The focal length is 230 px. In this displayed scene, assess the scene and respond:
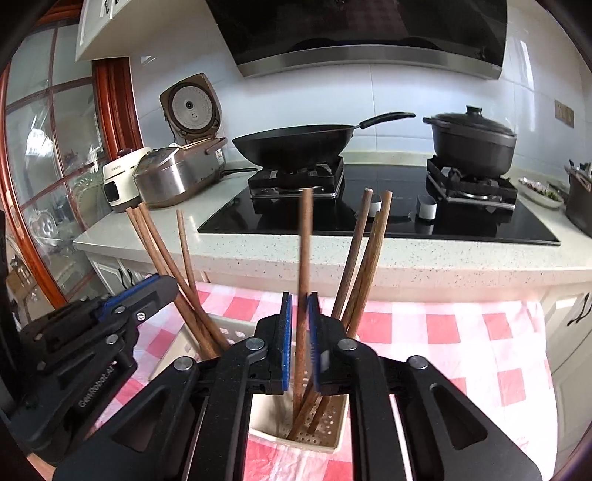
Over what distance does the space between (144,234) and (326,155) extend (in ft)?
1.426

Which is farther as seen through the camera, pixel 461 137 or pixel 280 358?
pixel 461 137

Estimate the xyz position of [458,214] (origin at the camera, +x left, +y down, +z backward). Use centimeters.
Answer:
(-32.7, -6.2, -37.7)

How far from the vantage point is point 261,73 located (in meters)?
0.624

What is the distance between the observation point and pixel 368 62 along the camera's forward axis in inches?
21.92

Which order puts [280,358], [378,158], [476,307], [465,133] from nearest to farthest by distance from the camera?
1. [280,358]
2. [476,307]
3. [465,133]
4. [378,158]

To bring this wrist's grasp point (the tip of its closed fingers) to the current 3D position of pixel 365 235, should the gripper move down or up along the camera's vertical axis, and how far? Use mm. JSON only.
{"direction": "up", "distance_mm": 52}

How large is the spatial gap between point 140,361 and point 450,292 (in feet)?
1.760

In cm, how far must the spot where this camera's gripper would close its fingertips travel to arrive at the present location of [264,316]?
26.0

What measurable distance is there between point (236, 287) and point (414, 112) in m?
0.787

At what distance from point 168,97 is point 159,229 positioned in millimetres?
592

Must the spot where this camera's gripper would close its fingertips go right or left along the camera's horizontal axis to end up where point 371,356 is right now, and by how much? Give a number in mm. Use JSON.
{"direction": "right", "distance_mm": 25}

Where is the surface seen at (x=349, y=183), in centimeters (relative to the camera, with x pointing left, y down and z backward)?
(-13.6, -15.9, -57.2)

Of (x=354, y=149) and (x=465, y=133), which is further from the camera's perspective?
(x=354, y=149)

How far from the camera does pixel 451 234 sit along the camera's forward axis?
32.7 cm

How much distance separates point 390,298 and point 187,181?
650 millimetres

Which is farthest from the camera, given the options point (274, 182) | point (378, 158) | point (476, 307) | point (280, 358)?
point (378, 158)

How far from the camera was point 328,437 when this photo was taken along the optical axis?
185mm

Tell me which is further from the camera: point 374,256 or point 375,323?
point 375,323

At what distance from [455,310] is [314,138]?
16.24 inches

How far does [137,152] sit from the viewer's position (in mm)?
699

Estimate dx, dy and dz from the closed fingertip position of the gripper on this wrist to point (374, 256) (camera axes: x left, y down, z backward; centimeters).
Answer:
(-4.5, -2.9, -0.1)

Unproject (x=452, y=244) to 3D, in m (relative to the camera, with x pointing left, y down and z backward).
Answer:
(-0.249, 0.000, -0.307)

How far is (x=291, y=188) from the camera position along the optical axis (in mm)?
529

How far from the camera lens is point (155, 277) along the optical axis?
0.135 m

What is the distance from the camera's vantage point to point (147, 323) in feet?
1.222

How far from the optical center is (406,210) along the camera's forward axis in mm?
408
